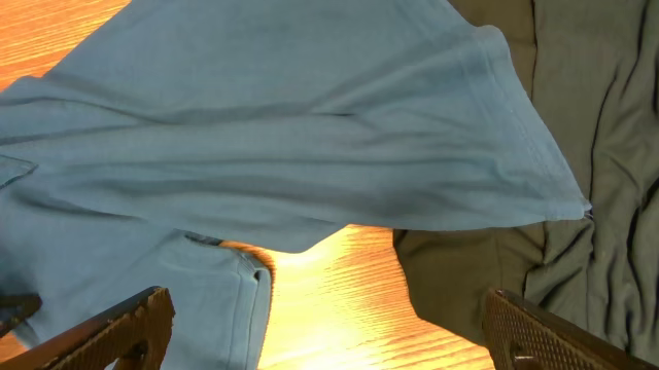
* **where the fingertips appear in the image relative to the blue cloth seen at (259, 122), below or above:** below
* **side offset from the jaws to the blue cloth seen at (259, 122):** left by 0.07 m
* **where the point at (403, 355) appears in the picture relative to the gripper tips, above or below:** below
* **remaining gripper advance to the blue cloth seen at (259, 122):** 0.28 m
